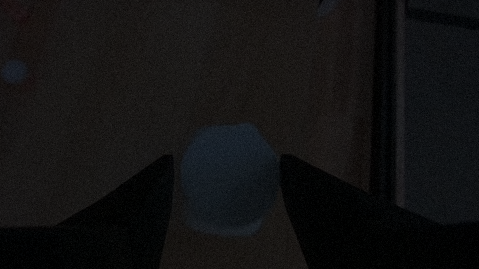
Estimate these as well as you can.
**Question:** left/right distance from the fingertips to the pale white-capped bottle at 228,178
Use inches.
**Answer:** 0.1 inches to the left.

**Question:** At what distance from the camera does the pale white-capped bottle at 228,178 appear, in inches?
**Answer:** ~4.0 inches.

